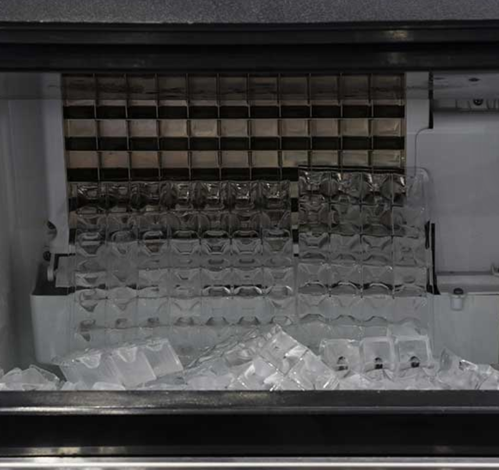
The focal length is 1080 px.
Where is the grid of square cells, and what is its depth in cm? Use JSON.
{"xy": [231, 125], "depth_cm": 87.8}
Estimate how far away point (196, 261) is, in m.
0.900
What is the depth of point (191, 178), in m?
0.888
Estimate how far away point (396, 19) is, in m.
0.594
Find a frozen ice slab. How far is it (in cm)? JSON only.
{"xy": [123, 363], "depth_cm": 81.0}
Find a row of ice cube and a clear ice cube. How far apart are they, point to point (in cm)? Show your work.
Row of ice cube: pixel (181, 196), depth ≈ 89.3 cm
Clear ice cube: pixel (313, 373), depth ≈ 77.9 cm
Difference across the image ≈ 16.7 cm
Depth difference = 89.3 - 77.9 = 11.4 cm
Distance = sqrt(difference across the image^2 + depth difference^2) = sqrt(16.7^2 + 11.4^2) = 20.2 cm
